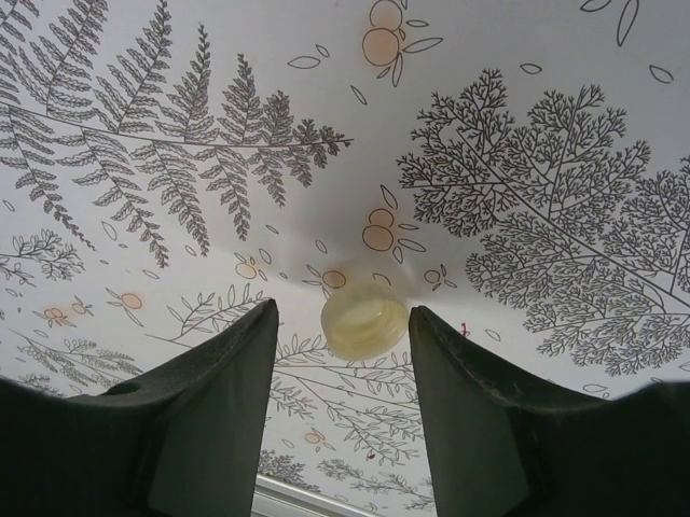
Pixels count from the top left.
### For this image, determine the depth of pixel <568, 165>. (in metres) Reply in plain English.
Looking through the camera, pixel <568, 165> is about 0.126 m away.

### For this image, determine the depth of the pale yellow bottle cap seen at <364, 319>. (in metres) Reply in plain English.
The pale yellow bottle cap seen at <364, 319> sits 0.151 m from the camera.

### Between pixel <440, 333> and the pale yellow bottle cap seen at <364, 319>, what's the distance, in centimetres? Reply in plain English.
The real-world distance between pixel <440, 333> and the pale yellow bottle cap seen at <364, 319> is approximately 4.5 cm.

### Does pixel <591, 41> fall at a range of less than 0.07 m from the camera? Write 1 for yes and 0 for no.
0

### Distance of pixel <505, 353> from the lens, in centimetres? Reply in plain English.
The z-distance from the camera to pixel <505, 353> is 16.5 cm.

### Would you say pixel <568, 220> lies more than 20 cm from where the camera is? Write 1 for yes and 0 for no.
0

